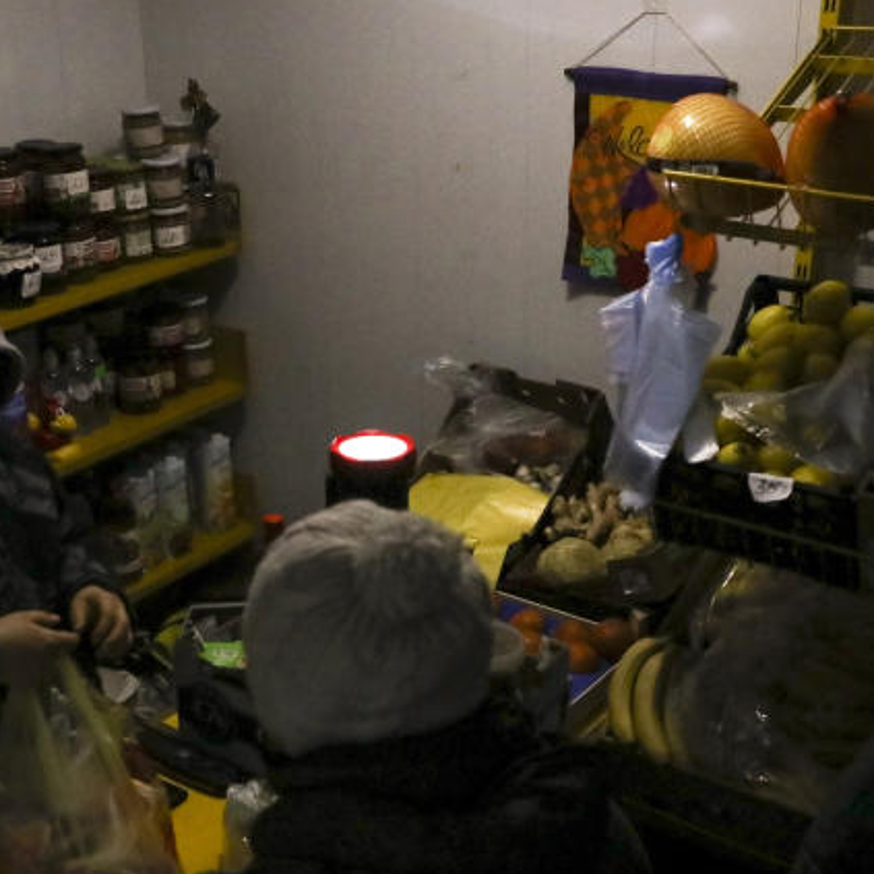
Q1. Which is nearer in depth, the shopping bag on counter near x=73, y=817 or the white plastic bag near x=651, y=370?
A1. the shopping bag on counter

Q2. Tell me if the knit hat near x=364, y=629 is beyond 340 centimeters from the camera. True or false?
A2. false

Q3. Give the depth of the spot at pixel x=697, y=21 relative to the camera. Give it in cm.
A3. roughly 296 centimeters

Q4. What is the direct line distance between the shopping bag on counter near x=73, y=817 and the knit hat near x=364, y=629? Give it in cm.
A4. roughly 75 centimeters

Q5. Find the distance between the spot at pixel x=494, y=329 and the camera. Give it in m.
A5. roughly 3.54 meters

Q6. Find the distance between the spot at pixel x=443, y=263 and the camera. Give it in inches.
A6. roughly 141 inches

